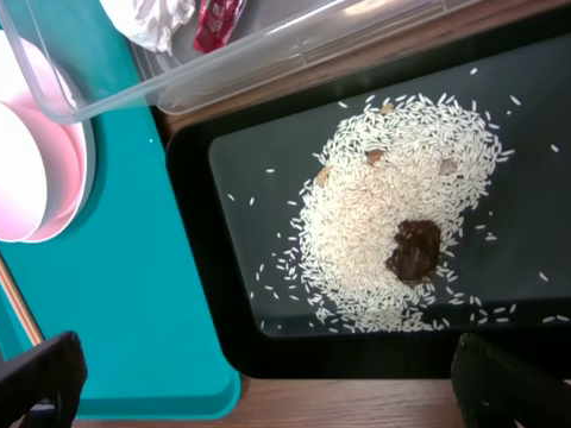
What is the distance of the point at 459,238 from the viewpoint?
25.1 cm

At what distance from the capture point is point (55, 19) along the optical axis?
0.222 meters

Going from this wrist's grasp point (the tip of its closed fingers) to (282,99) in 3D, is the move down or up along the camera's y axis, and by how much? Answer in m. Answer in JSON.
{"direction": "up", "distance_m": 0.111}

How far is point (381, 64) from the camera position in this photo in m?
0.232

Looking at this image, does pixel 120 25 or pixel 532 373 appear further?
pixel 120 25

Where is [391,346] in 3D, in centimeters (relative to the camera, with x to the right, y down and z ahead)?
(7.6, 9.6, 28.2)

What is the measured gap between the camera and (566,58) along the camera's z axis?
0.212 m

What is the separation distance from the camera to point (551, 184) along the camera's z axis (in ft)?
0.750

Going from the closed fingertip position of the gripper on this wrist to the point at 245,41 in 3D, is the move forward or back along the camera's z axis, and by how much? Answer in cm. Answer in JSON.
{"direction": "forward", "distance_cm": 6.7}

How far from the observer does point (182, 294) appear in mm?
338

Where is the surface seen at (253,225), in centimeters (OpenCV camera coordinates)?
(-2.5, 0.9, 29.7)

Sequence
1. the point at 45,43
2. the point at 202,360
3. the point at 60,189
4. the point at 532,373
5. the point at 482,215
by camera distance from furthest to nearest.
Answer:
1. the point at 202,360
2. the point at 60,189
3. the point at 482,215
4. the point at 45,43
5. the point at 532,373

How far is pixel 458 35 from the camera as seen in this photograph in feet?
0.736

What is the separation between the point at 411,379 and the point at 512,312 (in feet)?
0.283

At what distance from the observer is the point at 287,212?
28.5 cm

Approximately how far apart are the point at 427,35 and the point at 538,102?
2.86 inches

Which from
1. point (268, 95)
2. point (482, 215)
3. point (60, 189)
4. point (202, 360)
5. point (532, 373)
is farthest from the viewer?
point (202, 360)

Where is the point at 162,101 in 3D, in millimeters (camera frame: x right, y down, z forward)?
(-92, -84, 284)

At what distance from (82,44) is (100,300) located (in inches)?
9.52

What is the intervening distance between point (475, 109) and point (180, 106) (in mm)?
200

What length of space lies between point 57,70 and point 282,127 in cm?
14.2

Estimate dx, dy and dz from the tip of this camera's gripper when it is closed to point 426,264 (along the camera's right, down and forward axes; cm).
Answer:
(9.2, -0.3, 14.8)

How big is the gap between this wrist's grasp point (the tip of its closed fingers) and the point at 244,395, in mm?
279

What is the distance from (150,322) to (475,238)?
284mm

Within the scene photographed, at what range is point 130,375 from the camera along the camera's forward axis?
1.260 ft

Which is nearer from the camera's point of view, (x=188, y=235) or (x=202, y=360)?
(x=188, y=235)

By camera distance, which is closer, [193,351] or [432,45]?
[432,45]
